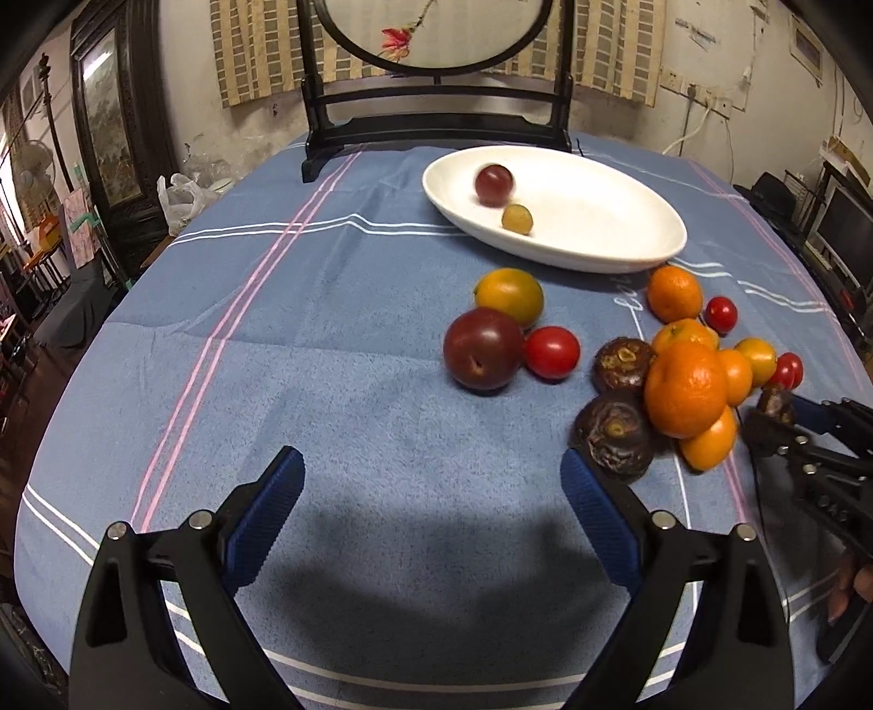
How must the round painted screen located at [437, 120] translate in the camera frame (left/right, up/down, forward/back) to arrive where the plum located at [483, 350] is? Roughly is fine.
=> right by 0.02 meters; down by 0.32 meters; back by 0.22 meters
At a 0.021 meters opening, is the plum narrow enough for the gripper fingers?
=> no
